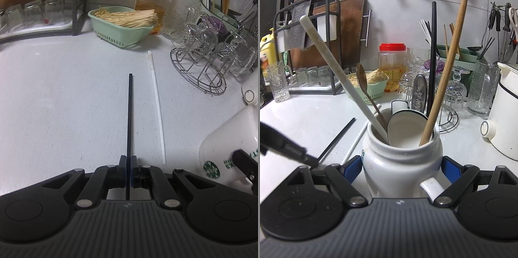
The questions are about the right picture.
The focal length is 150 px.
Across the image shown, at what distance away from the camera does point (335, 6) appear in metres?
0.402

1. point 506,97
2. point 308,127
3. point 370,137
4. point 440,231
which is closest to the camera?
point 440,231

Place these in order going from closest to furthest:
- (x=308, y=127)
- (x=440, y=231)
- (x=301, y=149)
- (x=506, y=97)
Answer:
(x=440, y=231), (x=301, y=149), (x=506, y=97), (x=308, y=127)

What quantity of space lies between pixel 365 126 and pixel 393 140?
0.774 feet

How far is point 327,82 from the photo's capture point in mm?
517

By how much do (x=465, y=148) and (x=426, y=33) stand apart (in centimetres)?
34.5

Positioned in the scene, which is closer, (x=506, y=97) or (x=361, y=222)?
(x=361, y=222)

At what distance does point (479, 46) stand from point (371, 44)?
0.408 meters

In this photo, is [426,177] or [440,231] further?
[426,177]

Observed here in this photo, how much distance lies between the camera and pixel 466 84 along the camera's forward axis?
38.0cm

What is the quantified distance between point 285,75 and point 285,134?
0.305m

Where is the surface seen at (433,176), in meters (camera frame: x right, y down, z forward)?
(0.036, 0.040, 0.113)

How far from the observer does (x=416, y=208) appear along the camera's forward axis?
0.052 meters

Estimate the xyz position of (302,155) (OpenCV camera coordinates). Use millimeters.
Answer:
(-109, 33, 158)

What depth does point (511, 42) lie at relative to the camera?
281 mm

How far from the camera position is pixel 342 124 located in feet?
1.162

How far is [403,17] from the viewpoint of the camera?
423 mm

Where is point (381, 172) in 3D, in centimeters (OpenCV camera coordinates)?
(-0.6, 3.2, 10.7)

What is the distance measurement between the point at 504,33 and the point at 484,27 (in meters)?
0.099

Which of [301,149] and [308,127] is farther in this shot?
[308,127]

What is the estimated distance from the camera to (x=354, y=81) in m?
0.448

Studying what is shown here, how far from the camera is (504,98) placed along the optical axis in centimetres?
22.0

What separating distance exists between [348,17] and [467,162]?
0.606 metres
